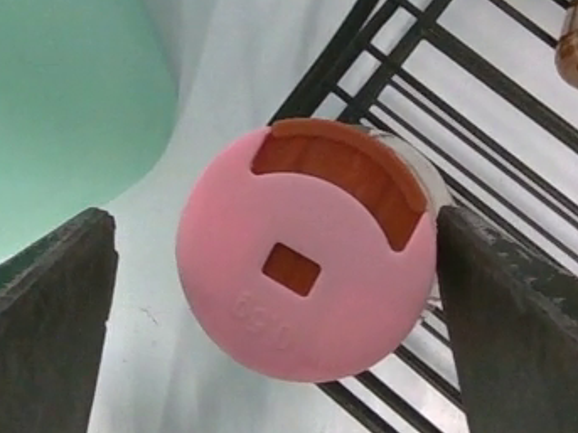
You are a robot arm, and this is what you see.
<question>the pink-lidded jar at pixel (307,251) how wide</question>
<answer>Just about 1.8 inches.</answer>
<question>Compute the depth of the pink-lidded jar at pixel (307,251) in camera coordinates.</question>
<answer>Roughly 4.9 inches.</answer>
